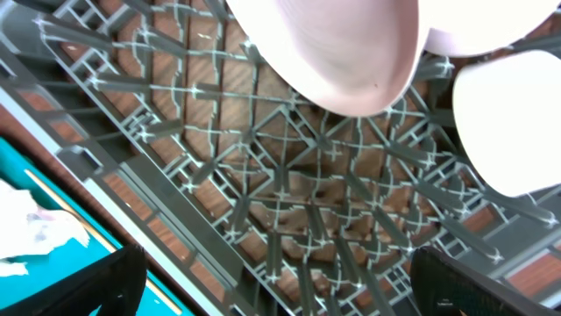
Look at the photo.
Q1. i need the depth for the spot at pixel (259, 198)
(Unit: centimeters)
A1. Its depth is about 31.2 cm.

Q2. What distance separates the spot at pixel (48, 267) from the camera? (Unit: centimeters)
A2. Its depth is about 33.5 cm.

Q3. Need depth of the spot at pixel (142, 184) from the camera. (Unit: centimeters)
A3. 26.3 cm or so.

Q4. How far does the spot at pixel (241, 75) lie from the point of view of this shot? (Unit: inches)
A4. 11.4 in.

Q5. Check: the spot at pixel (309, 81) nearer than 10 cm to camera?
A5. no

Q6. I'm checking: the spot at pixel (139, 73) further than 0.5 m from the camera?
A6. no

